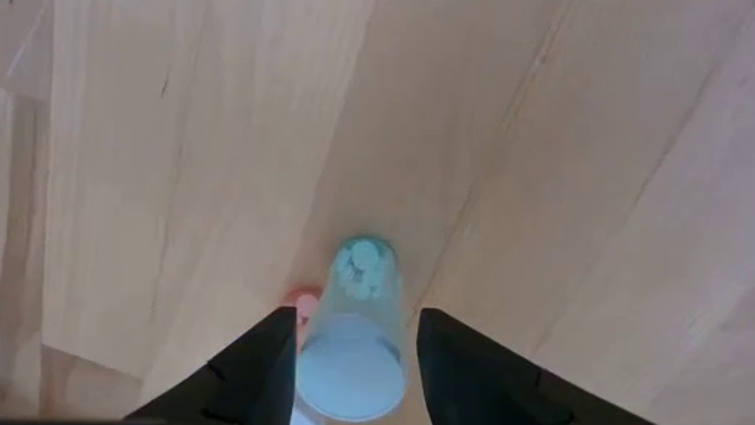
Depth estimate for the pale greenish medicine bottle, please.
105 millimetres
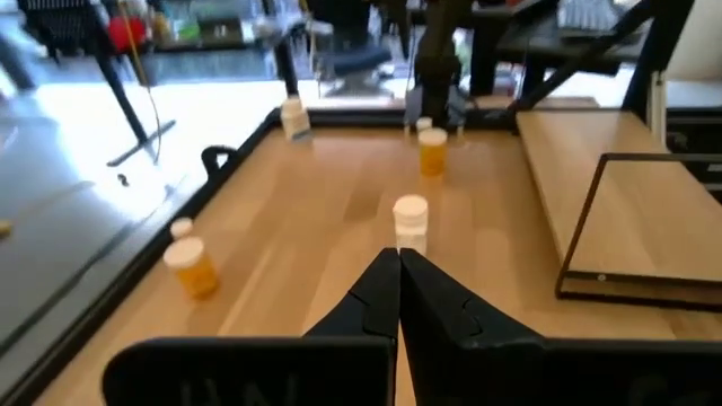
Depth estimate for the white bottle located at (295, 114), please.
733 millimetres
